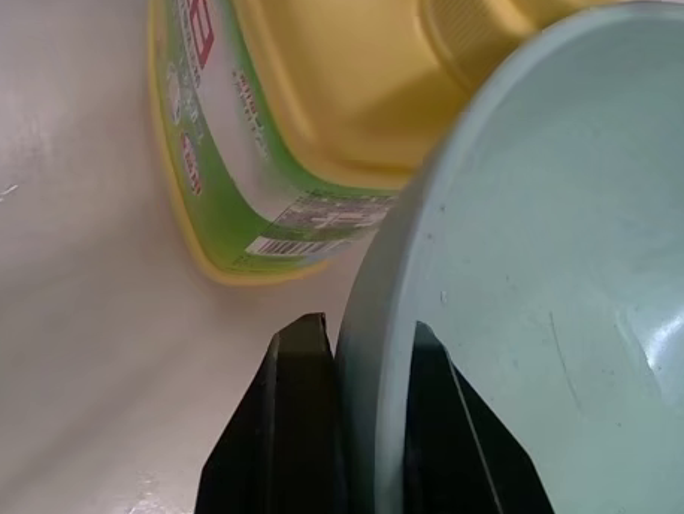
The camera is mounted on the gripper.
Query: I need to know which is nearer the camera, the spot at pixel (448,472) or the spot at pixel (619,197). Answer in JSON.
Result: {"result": "spot at pixel (448,472)"}
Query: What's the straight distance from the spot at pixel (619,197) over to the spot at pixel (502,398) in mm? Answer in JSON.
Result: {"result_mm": 51}
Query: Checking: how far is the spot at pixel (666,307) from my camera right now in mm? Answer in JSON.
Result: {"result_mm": 146}
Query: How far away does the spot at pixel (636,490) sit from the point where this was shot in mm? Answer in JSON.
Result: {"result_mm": 141}
